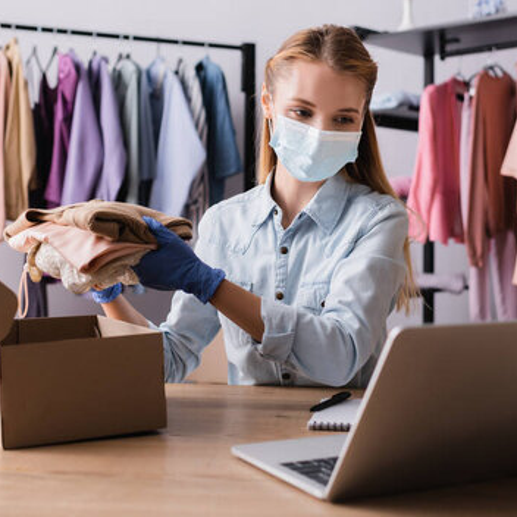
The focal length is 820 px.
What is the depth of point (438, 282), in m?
2.85
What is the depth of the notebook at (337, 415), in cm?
100.7
